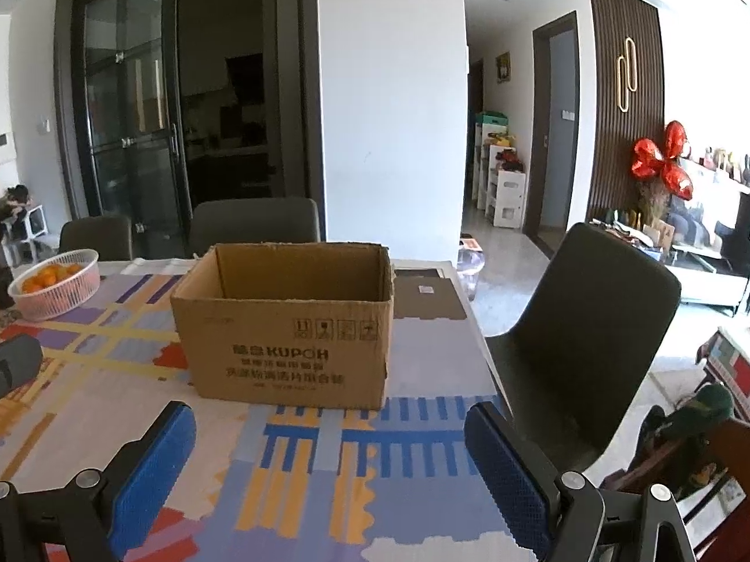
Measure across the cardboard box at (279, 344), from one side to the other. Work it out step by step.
Physical size ≈ 20.5 cm
Opposite edges: (277, 404), (284, 244)
Size in the image = sqrt((284 - 277)^2 + (404 - 244)^2) = 160 px
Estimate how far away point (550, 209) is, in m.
3.065
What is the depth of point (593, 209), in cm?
195.2
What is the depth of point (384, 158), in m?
1.391
